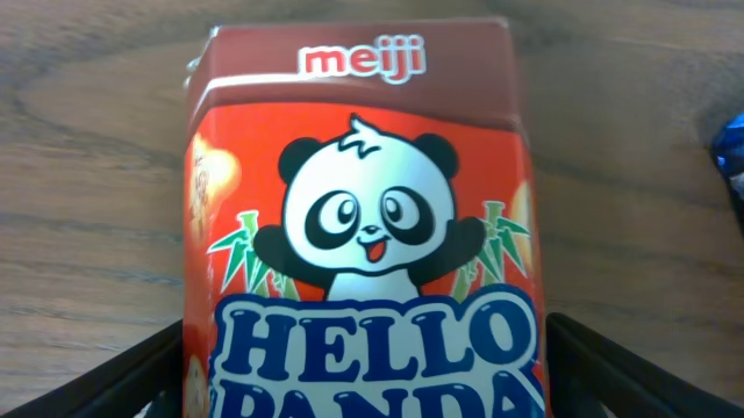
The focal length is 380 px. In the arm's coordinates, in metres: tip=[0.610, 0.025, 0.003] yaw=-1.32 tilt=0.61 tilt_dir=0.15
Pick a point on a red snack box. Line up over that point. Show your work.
Red snack box: at (363, 315)
Spot straight below the gripper: (367, 345)
Offset right in the image ≈ -0.003 m
Offset up in the image ≈ 0.010 m
Image right, in the arm's axes = (cos(yaw), sin(yaw)) = (cos(-1.32), sin(-1.32)) = (0.248, -0.969)
Image up, in the arm's axes = (-sin(yaw), cos(yaw)) = (0.969, 0.248)
Move = offset right × image right + offset up × image up = -0.003 × (0.248, -0.969) + 0.010 × (0.969, 0.248) = (0.009, 0.005) m
Goal = tip + move = (0.610, 0.025) + (0.009, 0.005) = (0.619, 0.030) m
Distance to move = √(0.009² + 0.005²) = 0.010 m
Lined up already (within 0.02 m)? 0.010 < 0.02, so yes
